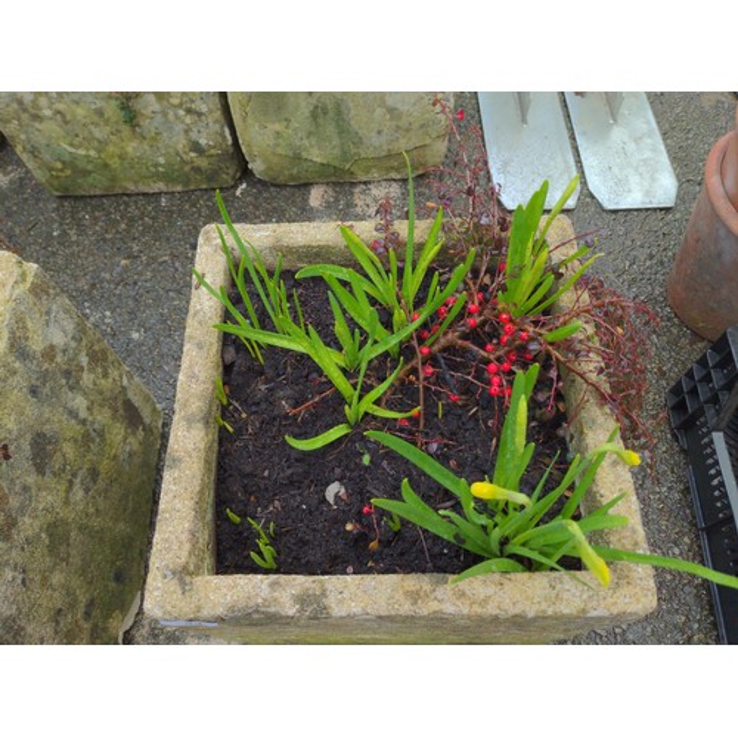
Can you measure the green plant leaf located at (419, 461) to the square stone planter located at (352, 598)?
About 137 millimetres
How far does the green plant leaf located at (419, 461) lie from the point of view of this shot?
About 857 millimetres
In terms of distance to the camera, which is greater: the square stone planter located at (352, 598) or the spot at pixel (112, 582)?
The spot at pixel (112, 582)
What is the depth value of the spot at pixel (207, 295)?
About 1039 millimetres
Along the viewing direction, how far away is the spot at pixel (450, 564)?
About 962 millimetres
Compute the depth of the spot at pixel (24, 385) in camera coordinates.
About 1000 millimetres
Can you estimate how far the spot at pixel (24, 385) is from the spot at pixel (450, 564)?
About 429 millimetres
